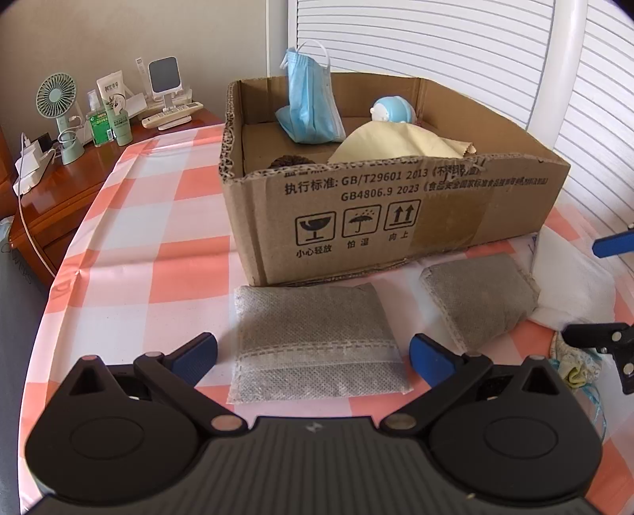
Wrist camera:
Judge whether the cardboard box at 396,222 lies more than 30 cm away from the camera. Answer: No
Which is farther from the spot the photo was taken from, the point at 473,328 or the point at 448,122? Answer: The point at 448,122
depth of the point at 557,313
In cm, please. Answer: ~14.5 cm
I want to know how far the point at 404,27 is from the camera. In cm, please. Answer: ~42.6 cm
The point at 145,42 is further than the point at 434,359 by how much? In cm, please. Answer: ~40.6 cm
